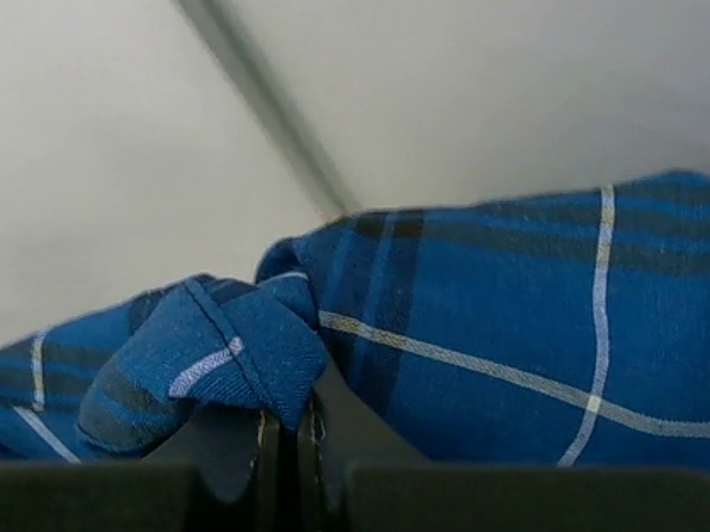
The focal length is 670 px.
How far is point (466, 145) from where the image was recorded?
1.331ft

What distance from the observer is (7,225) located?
48.3 centimetres

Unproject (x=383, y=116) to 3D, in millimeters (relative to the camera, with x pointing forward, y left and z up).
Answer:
(453, -18, 101)

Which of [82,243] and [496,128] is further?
[82,243]

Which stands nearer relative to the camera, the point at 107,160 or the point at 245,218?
the point at 107,160

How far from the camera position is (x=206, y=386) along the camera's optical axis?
9.3 cm

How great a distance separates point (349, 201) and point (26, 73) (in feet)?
1.128

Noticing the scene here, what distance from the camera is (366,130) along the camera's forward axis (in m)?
0.498

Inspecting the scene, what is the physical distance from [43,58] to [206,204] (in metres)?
0.207

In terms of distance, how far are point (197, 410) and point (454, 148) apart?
1.138ft

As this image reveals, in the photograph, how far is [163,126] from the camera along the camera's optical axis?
0.533 metres

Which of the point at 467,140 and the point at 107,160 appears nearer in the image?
the point at 467,140

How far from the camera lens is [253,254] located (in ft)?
2.263

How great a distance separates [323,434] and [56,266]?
505mm

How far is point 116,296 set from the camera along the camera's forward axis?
59.2 cm

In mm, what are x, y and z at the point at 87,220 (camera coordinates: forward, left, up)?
(529, 220, 38)

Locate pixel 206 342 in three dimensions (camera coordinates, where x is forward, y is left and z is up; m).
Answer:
(0.096, 0.022, -0.011)

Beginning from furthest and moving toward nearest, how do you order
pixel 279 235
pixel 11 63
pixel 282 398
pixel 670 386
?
1. pixel 279 235
2. pixel 11 63
3. pixel 670 386
4. pixel 282 398

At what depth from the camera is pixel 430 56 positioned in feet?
1.140

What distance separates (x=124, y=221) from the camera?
1.825 ft

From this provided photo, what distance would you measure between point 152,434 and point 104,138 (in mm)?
457

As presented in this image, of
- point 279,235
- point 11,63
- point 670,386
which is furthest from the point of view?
point 279,235

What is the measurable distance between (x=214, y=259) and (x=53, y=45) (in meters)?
0.269
